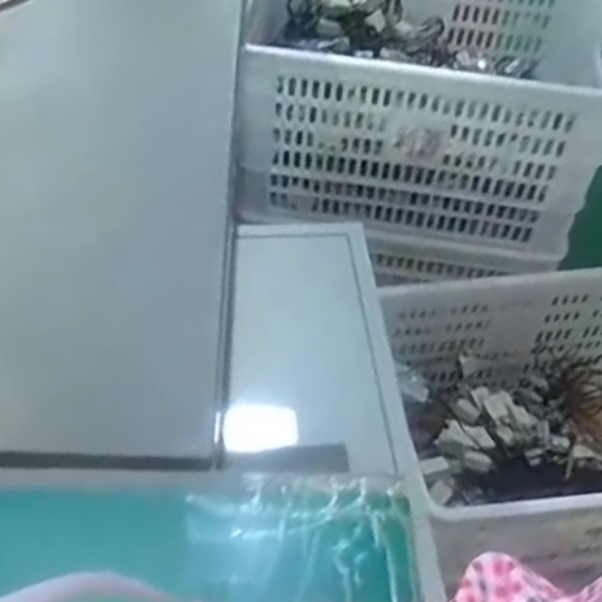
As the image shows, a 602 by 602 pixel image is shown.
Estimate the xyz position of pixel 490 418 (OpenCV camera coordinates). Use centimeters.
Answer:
(28.3, 17.4, 123.0)

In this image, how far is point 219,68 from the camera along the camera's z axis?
2.299ft

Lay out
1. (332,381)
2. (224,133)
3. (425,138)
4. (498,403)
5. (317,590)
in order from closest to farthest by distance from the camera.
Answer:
1. (317,590)
2. (224,133)
3. (332,381)
4. (425,138)
5. (498,403)

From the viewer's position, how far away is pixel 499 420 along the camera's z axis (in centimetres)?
122.7

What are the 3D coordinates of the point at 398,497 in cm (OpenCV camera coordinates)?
(5.5, 11.1, 46.4)

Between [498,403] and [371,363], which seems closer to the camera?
[371,363]

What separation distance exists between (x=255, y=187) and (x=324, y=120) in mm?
159

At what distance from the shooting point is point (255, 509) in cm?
44.7

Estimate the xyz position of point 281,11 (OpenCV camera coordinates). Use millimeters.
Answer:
(-31, -464, 1284)

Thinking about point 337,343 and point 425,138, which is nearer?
point 337,343

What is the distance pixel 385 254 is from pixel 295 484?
32.37 inches

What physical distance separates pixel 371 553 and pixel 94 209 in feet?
1.081

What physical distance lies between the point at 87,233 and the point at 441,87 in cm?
58.5

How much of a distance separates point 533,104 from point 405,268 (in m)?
0.340

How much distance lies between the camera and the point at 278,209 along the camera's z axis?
1.212 m

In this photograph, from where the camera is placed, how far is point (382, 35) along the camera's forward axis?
1.237 metres

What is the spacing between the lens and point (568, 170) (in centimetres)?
109.2

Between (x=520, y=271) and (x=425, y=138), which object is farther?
(x=520, y=271)

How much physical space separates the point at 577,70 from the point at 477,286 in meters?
0.343

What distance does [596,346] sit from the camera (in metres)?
1.316

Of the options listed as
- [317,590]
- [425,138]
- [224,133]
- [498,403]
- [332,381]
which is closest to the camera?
[317,590]

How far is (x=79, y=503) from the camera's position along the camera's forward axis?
0.443 m

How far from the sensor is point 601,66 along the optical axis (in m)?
1.137
